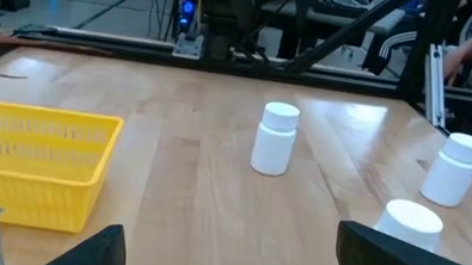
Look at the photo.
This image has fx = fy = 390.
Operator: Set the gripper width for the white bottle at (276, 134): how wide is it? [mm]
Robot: 38 mm, roughly.
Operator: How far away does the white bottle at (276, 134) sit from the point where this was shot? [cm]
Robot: Looks like 39.3 cm.
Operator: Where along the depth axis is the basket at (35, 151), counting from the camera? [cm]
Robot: About 36.8 cm from the camera.
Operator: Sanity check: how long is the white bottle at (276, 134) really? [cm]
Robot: About 7.7 cm.
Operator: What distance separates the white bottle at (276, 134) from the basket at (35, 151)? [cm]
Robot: Best guess: 23.7 cm.
